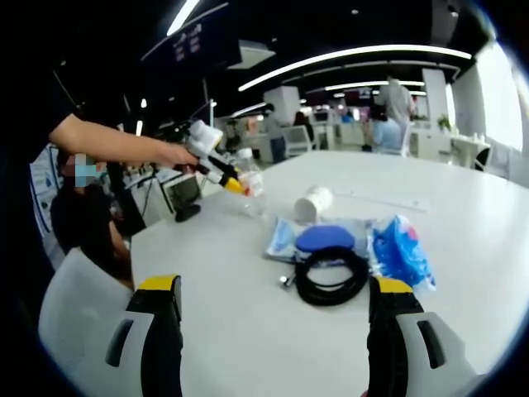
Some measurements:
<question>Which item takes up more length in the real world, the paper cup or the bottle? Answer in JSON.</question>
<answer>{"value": "bottle"}</answer>
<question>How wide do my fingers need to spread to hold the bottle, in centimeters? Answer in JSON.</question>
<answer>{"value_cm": 5.3}</answer>
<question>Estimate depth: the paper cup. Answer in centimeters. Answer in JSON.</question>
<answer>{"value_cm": 34.8}</answer>
